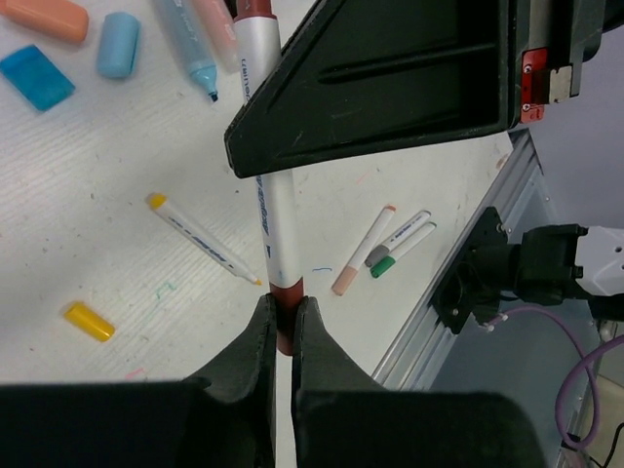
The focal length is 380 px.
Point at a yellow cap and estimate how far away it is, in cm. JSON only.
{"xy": [81, 316], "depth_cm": 24.1}
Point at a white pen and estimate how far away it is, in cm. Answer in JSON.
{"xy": [163, 207], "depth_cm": 27.6}
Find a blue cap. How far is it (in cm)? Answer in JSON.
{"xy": [120, 29], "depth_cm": 24.9}
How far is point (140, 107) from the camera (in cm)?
27.5
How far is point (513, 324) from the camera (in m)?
0.621
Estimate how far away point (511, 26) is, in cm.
10.3
